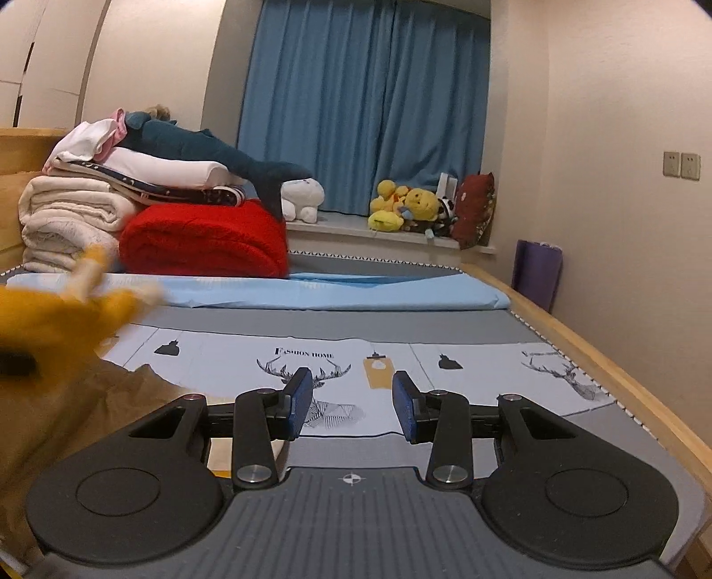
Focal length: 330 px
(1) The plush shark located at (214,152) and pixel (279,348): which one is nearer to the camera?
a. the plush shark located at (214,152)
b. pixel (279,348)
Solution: b
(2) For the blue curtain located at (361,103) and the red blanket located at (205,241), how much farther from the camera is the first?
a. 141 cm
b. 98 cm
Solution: b
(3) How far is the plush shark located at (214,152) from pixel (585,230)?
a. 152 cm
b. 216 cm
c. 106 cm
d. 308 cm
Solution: a
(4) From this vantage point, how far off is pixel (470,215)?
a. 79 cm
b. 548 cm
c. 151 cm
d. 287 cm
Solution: c
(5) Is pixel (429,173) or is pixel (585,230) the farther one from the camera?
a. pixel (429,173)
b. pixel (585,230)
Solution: a
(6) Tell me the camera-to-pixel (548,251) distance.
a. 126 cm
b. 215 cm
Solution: a
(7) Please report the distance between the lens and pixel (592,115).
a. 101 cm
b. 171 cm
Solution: a
